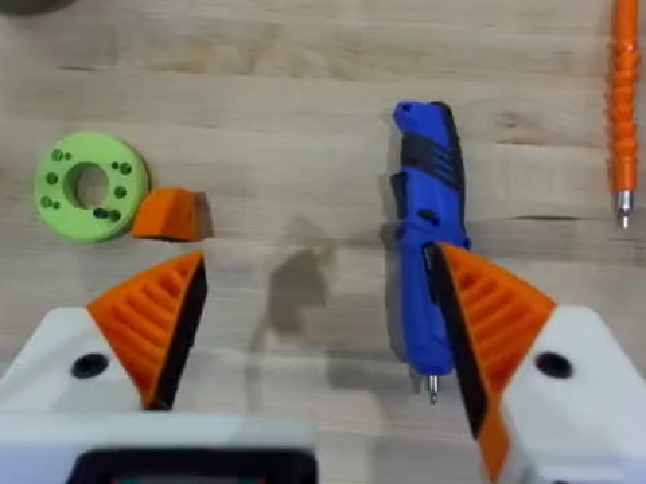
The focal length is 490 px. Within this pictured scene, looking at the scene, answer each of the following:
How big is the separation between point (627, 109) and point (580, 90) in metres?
0.038

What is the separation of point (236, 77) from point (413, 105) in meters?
0.151

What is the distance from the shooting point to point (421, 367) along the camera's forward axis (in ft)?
1.176

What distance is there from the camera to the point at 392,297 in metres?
0.398

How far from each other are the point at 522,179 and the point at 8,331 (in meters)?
0.439

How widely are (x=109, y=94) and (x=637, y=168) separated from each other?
0.438m

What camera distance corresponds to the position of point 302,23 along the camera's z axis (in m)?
0.412

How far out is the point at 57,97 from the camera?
411 millimetres

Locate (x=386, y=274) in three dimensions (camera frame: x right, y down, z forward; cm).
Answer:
(5.1, 2.7, 39.9)

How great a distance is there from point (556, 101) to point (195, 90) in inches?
11.73

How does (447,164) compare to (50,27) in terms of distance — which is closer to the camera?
(447,164)

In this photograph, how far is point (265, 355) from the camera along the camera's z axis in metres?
0.396

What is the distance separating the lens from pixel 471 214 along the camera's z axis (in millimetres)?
401

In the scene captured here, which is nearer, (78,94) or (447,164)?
(447,164)

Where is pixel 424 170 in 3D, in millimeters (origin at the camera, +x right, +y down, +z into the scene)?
(75, -54, 367)

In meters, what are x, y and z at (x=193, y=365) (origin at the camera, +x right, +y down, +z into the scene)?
(-0.105, 0.100, 0.397)

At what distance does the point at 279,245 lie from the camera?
40.1 cm

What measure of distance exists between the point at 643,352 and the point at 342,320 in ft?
0.775

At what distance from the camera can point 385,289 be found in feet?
1.307

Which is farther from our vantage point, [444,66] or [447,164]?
[444,66]

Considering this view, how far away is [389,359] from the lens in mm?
395
